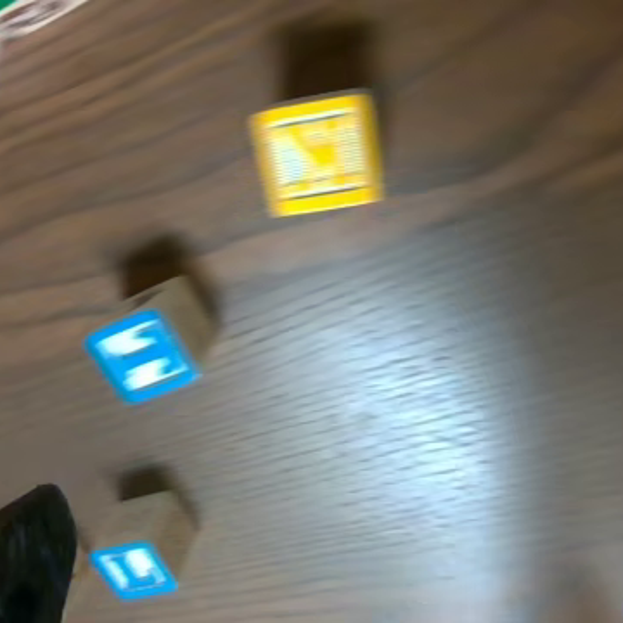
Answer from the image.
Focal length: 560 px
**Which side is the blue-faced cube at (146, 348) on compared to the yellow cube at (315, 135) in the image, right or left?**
Left

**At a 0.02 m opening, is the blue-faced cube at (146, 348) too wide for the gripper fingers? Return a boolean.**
True

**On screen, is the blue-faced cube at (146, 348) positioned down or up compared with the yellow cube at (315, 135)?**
Down

